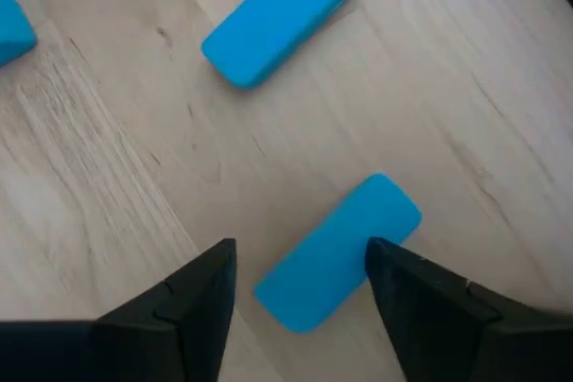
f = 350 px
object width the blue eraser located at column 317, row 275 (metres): 0.020
